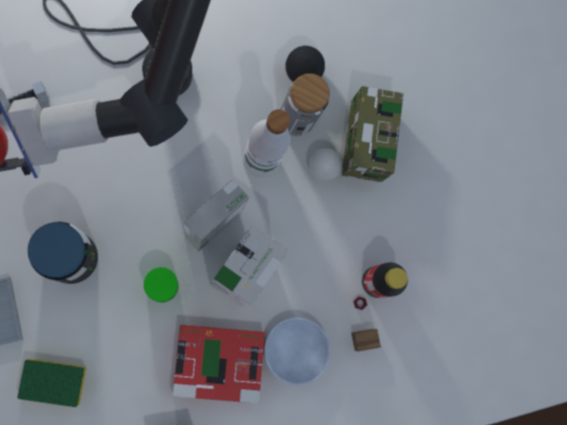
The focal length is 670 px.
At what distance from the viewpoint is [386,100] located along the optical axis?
108.8cm

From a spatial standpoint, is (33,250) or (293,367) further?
(293,367)

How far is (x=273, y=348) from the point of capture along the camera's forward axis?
42.01 inches

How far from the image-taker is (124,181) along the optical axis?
3.555 ft

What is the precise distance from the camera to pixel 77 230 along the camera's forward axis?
94.5 centimetres

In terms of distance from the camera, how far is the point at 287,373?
106.3cm

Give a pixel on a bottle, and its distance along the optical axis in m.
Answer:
(267,144), 0.952 m

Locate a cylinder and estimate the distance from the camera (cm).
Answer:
[161,285], 100.8 cm

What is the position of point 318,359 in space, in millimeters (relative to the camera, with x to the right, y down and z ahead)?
(55, 234, 1074)

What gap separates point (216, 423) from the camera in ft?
3.432

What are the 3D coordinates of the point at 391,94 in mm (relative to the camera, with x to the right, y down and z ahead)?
(174, -190, 1091)

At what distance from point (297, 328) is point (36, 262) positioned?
41.7cm

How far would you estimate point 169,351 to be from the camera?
3.454ft

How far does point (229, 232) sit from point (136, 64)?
32.3cm

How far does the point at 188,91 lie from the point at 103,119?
293mm

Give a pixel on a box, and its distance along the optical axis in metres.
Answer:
(219, 363), 1.028 metres

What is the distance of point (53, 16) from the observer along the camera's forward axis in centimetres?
110.3

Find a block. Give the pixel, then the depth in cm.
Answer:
(365,340), 107.4 cm

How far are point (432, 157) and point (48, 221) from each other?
651mm
